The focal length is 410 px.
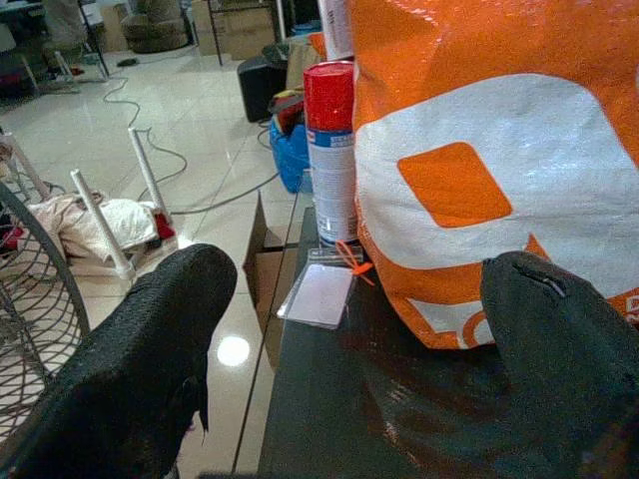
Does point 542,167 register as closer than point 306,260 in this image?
Yes

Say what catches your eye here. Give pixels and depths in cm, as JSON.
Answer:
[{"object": "white card", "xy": [319, 296], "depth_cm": 39.5}, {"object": "red spray can", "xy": [331, 150], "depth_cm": 38.0}]

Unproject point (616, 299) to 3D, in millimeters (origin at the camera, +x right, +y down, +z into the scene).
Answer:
(206, 41, 282)

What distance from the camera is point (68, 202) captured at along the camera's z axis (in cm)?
125.6

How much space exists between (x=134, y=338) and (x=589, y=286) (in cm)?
8.0

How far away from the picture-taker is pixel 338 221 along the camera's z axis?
0.429 metres

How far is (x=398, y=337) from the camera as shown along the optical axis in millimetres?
350

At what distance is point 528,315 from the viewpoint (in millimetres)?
81

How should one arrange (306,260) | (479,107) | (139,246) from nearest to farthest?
(479,107) → (306,260) → (139,246)

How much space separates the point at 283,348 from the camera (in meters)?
0.353

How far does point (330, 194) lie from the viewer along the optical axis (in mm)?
411

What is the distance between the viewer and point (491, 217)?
0.255 meters

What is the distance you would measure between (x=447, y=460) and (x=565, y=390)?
23.9 cm

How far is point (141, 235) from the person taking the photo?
4.251 ft

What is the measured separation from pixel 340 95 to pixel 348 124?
0.027 metres

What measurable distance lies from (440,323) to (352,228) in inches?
5.99

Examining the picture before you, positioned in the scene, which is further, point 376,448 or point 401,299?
point 401,299

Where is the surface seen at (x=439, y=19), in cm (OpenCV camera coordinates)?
(6.3, -12.1, 21.7)
